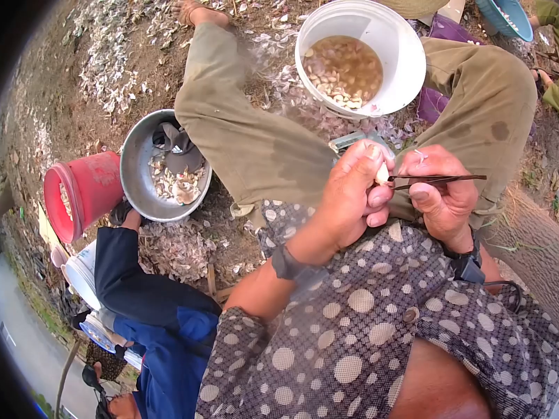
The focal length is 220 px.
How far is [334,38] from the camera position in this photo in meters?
0.468

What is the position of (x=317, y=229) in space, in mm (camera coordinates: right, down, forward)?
(42, 22, 237)

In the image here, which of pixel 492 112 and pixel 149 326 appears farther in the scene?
pixel 149 326

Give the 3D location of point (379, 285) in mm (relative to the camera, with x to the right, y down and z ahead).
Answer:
(101, 78, 192)

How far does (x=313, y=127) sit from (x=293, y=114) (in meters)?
0.079

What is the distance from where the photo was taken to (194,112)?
352 mm

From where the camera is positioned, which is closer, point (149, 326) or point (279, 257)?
point (279, 257)

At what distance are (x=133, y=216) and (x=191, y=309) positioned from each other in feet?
1.492

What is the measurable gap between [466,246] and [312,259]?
0.219m

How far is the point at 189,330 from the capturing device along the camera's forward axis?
0.626 metres

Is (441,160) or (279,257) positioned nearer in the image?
(441,160)

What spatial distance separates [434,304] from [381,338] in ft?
0.216

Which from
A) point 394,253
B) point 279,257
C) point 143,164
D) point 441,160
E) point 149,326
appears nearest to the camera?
point 441,160

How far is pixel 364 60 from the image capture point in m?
0.491

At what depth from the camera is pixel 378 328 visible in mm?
156

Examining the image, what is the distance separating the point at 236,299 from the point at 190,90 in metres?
0.389

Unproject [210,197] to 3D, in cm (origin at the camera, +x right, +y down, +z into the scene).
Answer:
(-27.5, -4.9, 82.8)

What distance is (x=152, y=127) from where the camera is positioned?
66.3 centimetres

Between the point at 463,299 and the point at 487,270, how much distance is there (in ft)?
0.530

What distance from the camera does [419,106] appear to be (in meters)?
0.570

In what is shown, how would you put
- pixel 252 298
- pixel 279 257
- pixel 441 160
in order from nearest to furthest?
pixel 441 160 → pixel 279 257 → pixel 252 298

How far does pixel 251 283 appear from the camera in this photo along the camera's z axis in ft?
1.014

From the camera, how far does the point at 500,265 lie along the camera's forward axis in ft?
2.872
